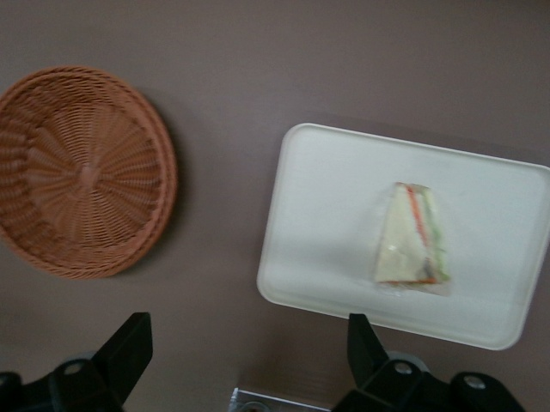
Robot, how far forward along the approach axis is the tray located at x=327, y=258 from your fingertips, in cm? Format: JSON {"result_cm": 31.2}
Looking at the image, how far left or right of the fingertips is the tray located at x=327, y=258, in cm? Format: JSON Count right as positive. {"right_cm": 8.7}
